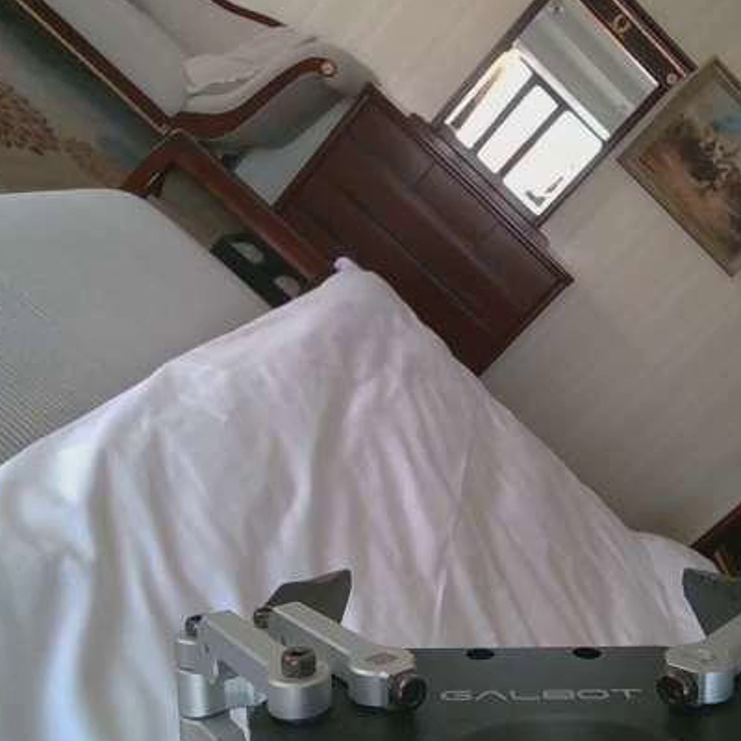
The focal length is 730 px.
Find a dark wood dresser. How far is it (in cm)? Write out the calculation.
Pixel: (388, 199)
Endpoints: (325, 145), (526, 322)
Span in the image = √((526 − 325)² + (322 − 145)²) = 268 px
Real span ≈ 112.7 cm
Distance = focal length × real span ÷ span in the image = 730 × 112.7 ÷ 268 = 307.0 cm
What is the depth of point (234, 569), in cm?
63.9
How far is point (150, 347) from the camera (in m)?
1.147
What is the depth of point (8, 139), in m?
2.271
